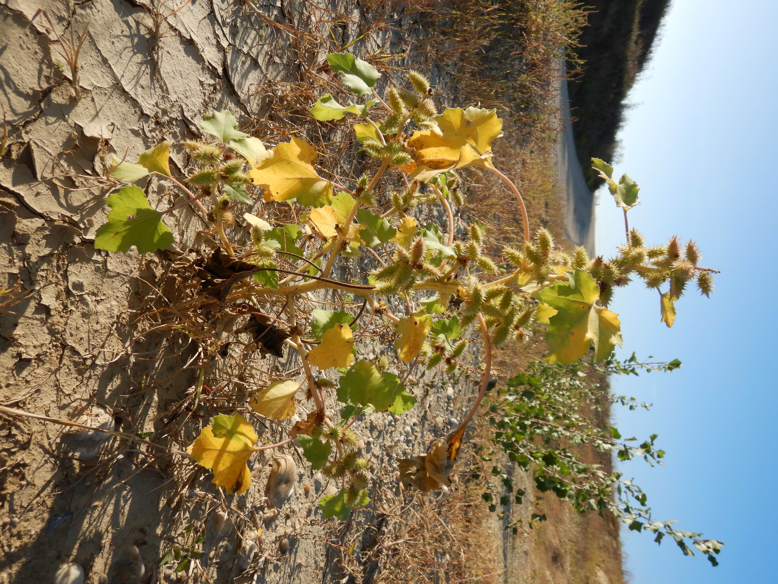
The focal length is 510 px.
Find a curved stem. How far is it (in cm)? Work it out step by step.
Pixel: (483, 378)
Edge pixels: (463, 429), (483, 315)
Apparent span = √((483 - 463)² + (429 - 315)²) = 116 px
Physical span ≈ 7.7 cm
Depth = focal length × physical span / apparent span = 510 × 7.7 / 116 = 33.9 cm
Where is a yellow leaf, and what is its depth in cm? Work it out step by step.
Pixel: (455, 141)
Edge pixels: (415, 159), (501, 120)
Apparent span = √((501 - 415)² + (159 - 120)²) = 94 px
Physical span ≈ 6.4 cm
Depth = focal length × physical span / apparent span = 510 × 6.4 / 94 = 34.7 cm
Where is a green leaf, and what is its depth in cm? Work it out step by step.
Pixel: (579, 320)
Edge pixels: (567, 272), (595, 360)
Apparent span = √((595 - 567)² + (360 - 272)²) = 92 px
Physical span ≈ 5.4 cm
Depth = focal length × physical span / apparent span = 510 × 5.4 / 92 = 29.9 cm
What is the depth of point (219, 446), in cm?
33.0
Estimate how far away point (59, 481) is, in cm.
34.5
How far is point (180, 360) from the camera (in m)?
0.43
